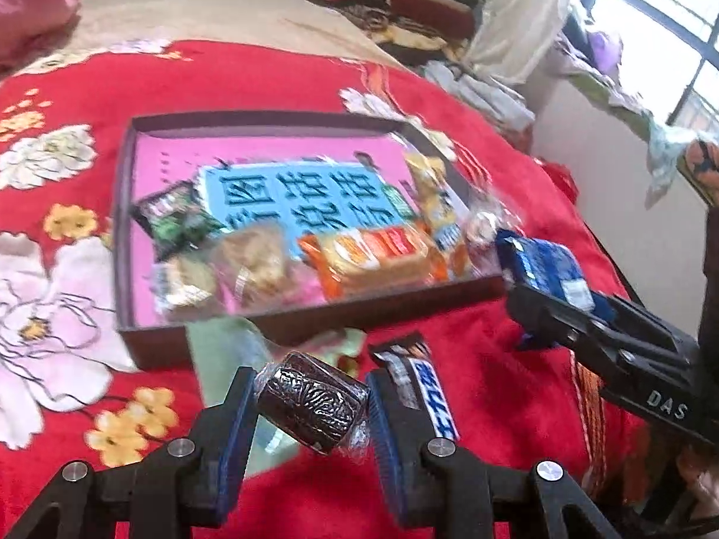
Operator: Point to the red flowered blanket, then give the depth in inches. Write "None" for anything that's not in the picture.
Robot: 27,294, 7 inches
Operator: Give a pixel on the shallow dark box, and its distance along the optical axis in inches. Write "None" for anything that's not in the picture.
Robot: 310,332, 8 inches
Operator: Where in the image can you see a pale green bag? Write "None" for anything that's not in the picture.
Robot: 222,353
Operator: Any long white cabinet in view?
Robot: Nope.
Operator: Locate the round dark chocolate pastry and estimate the distance from the camera (inches). Write "None" for anything that's not in the picture.
Robot: 313,403, 4 inches
